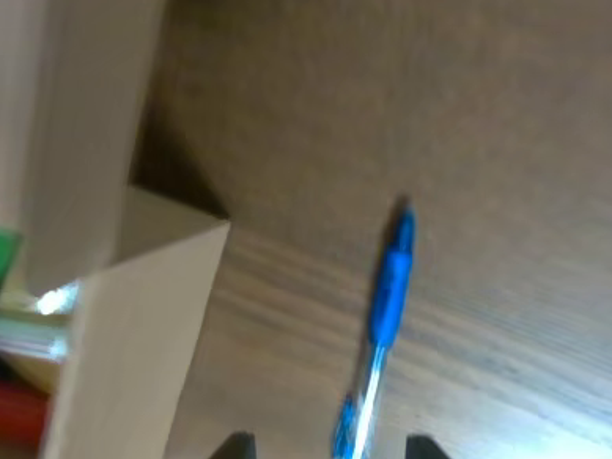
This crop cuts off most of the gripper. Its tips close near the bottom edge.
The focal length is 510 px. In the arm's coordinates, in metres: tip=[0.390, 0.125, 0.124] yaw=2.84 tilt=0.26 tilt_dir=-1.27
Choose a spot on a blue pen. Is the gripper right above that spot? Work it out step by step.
Blue pen: pixel (384, 308)
Going straight down, the gripper lands at: (378, 290)
Gap right in the image ≈ 0.003 m
Gap up in the image ≈ -0.007 m
Image right, in the arm's axes = (cos(yaw), sin(yaw)) = (cos(2.84), sin(2.84)) = (-0.955, 0.297)
Image up, in the arm's axes = (-sin(yaw), cos(yaw)) = (-0.297, -0.955)
Move = gap right × image right + gap up × image up = 0.003 × (-0.955, 0.297) + (-0.007) × (-0.297, -0.955) = (-0.001, 0.008) m
New position = tip + move = (0.390, 0.125) + (-0.001, 0.008) = (0.389, 0.133) m
Length of the move = √((-0.001)² + 0.008²) = 0.008 m
Lined up (within 0.02 m)? 0.008 < 0.02, so yes
